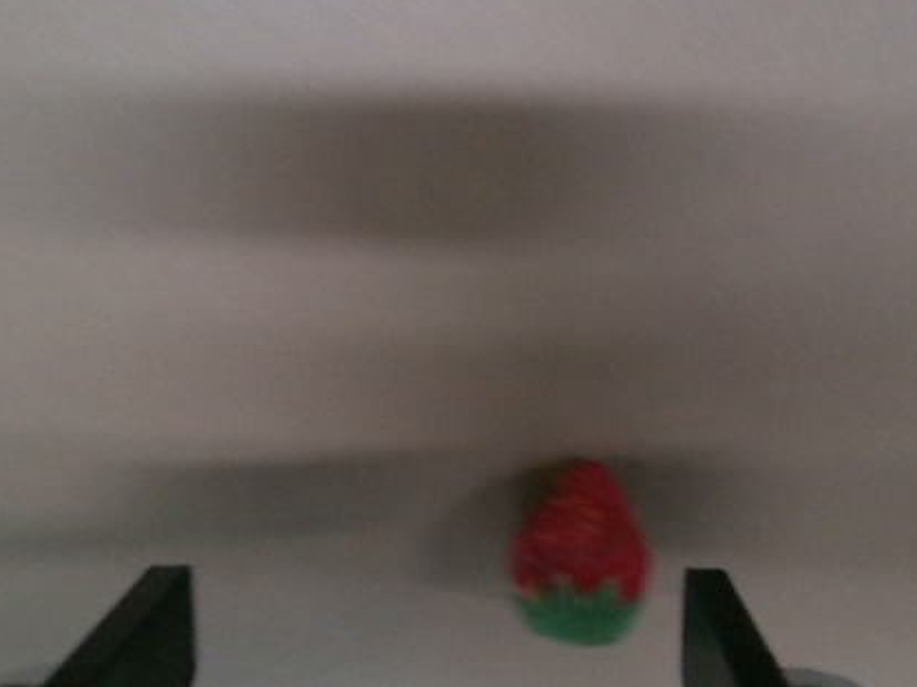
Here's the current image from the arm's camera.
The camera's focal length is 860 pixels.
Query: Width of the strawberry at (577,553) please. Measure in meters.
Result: approximately 0.03 meters
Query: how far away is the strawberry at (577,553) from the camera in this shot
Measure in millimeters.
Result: approximately 186 millimeters
